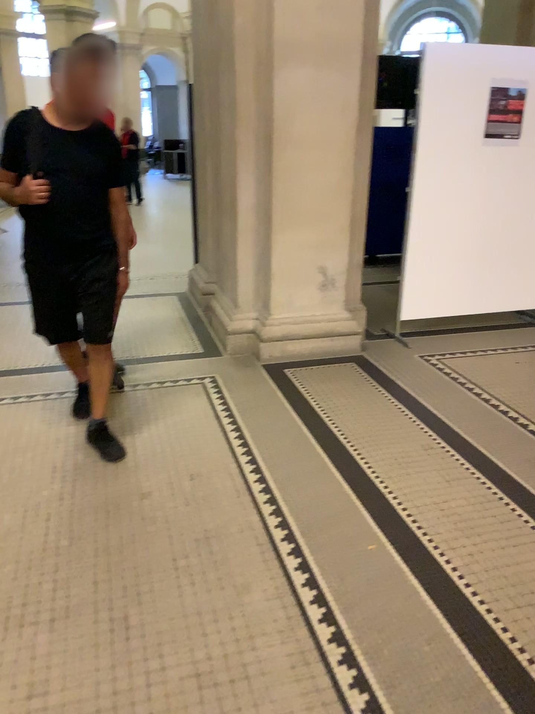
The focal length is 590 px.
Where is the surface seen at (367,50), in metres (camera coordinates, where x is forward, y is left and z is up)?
(3.50, -0.60, 1.77)

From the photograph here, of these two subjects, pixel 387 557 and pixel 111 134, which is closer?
pixel 387 557

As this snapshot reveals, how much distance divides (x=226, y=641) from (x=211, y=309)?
2714 millimetres

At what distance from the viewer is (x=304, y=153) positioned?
3574mm

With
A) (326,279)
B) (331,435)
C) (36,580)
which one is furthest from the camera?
(326,279)

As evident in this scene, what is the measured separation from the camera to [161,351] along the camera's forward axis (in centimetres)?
399

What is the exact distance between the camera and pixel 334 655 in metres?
1.68

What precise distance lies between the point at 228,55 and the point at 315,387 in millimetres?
2188

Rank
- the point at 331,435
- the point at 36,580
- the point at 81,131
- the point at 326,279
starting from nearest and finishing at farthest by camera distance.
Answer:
the point at 36,580
the point at 81,131
the point at 331,435
the point at 326,279

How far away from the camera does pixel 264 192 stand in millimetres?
3758

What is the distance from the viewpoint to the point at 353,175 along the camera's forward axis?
379cm

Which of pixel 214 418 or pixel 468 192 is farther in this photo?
pixel 468 192

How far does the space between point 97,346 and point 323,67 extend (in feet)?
6.91

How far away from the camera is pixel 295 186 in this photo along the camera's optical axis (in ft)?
11.9

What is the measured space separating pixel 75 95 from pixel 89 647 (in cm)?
200

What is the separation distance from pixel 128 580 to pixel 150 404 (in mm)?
1362

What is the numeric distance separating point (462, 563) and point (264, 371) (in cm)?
188

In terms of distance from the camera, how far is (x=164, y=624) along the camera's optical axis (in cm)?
179

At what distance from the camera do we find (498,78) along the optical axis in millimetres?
3906

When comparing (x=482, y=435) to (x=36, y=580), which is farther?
(x=482, y=435)

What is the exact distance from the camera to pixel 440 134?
154 inches

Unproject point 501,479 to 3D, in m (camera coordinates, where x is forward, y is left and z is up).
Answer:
(2.56, -1.01, -0.56)

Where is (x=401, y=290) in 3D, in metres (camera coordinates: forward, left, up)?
(4.25, -0.97, 0.42)
